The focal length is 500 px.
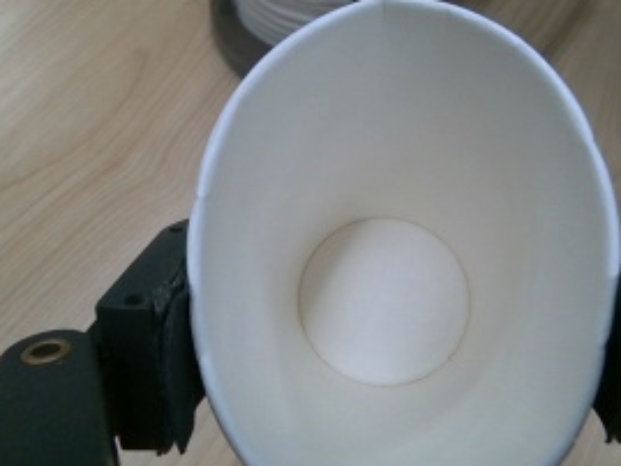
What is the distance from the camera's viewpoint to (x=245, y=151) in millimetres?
89

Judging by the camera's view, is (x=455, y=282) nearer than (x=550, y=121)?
No

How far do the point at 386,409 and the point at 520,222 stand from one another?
0.053m

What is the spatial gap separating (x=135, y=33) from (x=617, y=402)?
248 millimetres

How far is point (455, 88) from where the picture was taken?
0.094 meters

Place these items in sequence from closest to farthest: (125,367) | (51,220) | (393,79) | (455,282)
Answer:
(125,367)
(393,79)
(455,282)
(51,220)

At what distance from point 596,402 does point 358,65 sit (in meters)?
0.073

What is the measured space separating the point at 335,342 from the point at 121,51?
0.588 ft

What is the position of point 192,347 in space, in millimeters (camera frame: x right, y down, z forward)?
(-20, 19, 84)

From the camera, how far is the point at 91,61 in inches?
9.31

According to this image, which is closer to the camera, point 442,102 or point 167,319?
point 167,319

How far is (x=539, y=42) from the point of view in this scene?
0.275 metres

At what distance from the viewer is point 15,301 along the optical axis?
0.626ft

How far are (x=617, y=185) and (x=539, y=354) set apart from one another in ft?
0.639

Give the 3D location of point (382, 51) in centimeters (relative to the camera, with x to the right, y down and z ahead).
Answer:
(1.3, -3.3, 9.1)

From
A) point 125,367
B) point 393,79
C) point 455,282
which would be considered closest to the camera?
point 125,367

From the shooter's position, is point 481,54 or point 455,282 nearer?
point 481,54

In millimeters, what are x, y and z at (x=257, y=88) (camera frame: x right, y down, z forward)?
(-9, -24, 84)

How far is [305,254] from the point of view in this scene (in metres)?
0.147

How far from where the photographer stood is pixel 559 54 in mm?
273

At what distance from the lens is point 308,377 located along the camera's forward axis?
12.1cm

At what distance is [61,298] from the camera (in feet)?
0.633

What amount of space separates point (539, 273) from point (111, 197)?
0.173 m
